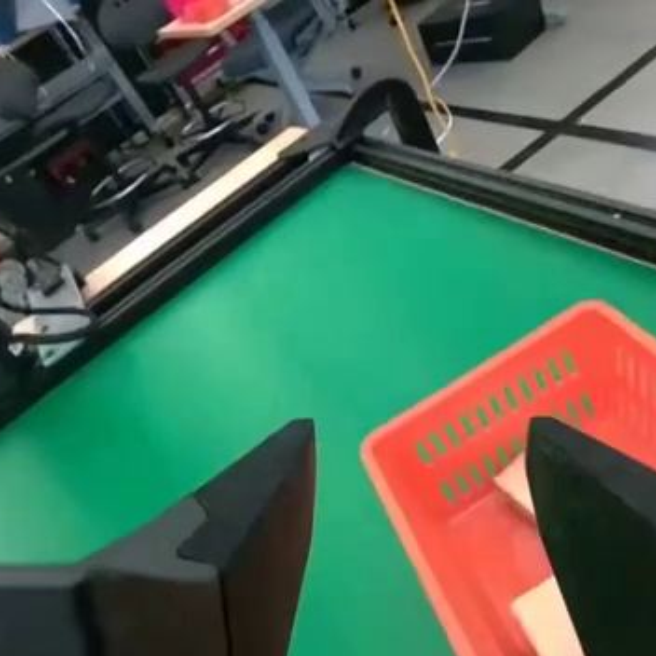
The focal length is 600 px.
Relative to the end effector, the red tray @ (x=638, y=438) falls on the right.
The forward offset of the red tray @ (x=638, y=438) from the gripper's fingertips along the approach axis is 11 cm.
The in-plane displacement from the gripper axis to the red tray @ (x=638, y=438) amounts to 10 cm right and 6 cm down.
